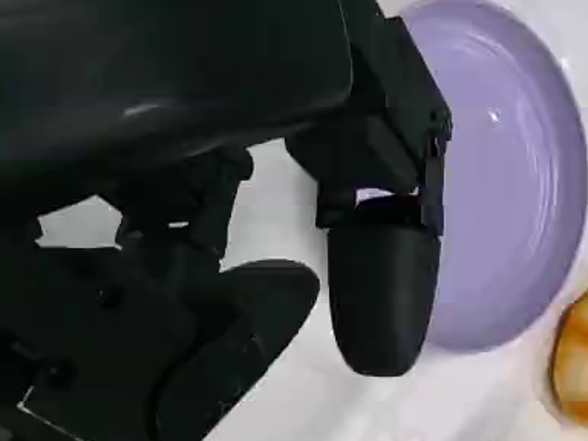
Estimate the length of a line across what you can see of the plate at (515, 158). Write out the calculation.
Real span ~ 19.6 cm
Edge pixels: (488, 2), (515, 335)
Apparent span = sqrt((515 - 488)**2 + (335 - 2)**2) = 334 px
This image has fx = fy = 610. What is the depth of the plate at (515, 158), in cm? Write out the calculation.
Depth = focal length * real span / apparent span = 610 * 19.6 / 334 = 35.8 cm
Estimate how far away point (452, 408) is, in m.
0.364
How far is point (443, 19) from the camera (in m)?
0.340
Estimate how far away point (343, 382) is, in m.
0.319
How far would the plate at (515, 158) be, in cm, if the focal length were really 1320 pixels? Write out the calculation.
Depth = focal length * real span / apparent span = 1320 * 19.6 / 334 = 77.5 cm
